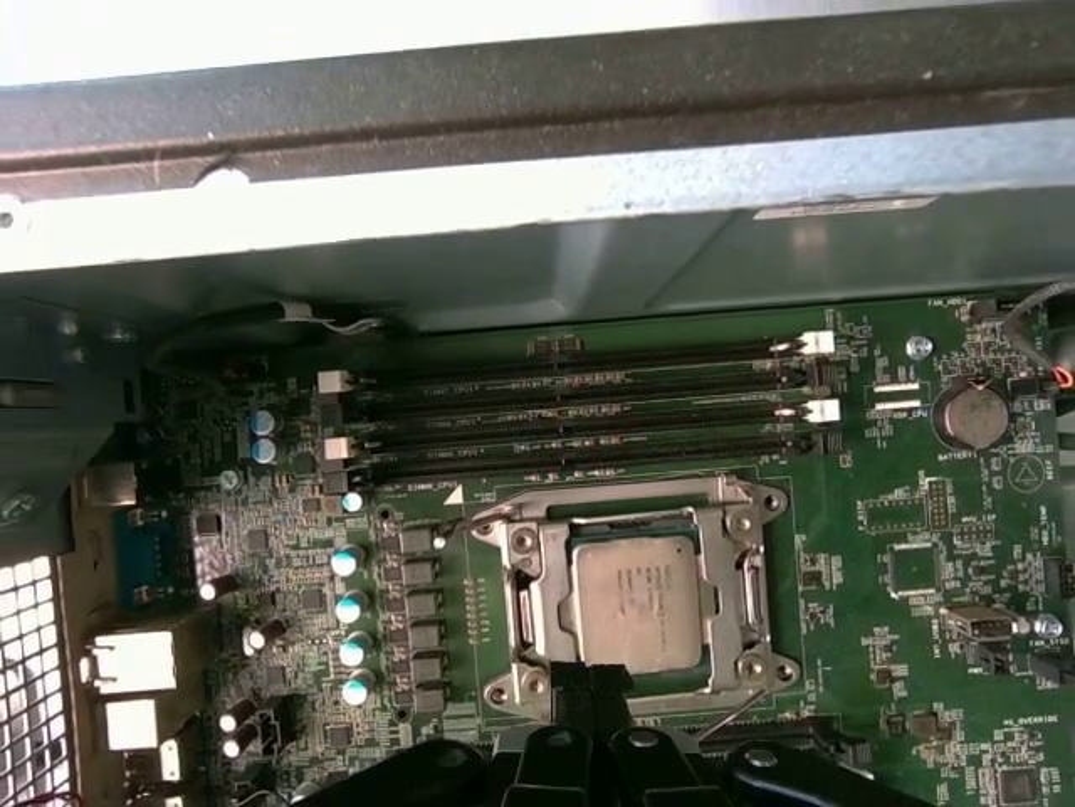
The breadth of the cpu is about 4.0 centimetres.
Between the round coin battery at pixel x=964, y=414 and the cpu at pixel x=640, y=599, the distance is 11.9 centimetres.
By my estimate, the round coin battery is 21.0 centimetres from the camera.
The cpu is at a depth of 20.9 centimetres.
